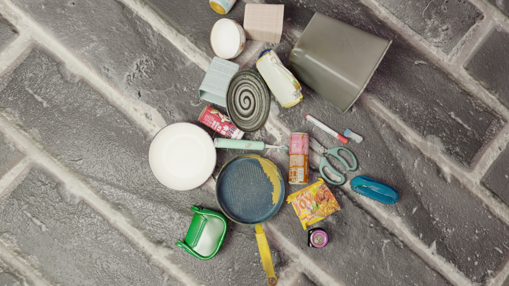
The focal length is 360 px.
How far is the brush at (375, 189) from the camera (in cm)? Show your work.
Edges: (351, 180), (398, 199)
Actual size parallel to the image plane ≈ 14.5 cm
Size in the image = √((398 − 351)² + (199 − 180)²) = 51 px
Distance = focal length × actual size / size in the image = 360 × 14.5 / 51 = 102.4 cm
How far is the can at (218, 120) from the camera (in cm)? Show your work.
Edges: (201, 111), (242, 136)
Actual size parallel to the image plane ≈ 13.6 cm
Size in the image = √((242 − 201)² + (136 − 111)²) = 48 px
Distance = focal length × actual size / size in the image = 360 × 13.6 / 48 = 102.0 cm
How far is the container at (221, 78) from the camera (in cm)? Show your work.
Edges: (225, 59), (210, 102)
Actual size parallel to the image plane ≈ 12.9 cm
Size in the image = √((225 − 210)² + (102 − 59)²) = 46 px
Distance = focal length × actual size / size in the image = 360 × 12.9 / 46 = 101.0 cm
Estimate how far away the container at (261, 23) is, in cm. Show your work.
Edges: (243, 23), (283, 23)
Actual size parallel to the image plane ≈ 11.7 cm
Size in the image = 283 − 243 = 40 px
Distance = focal length × actual size / size in the image = 360 × 11.7 / 40 = 105.3 cm
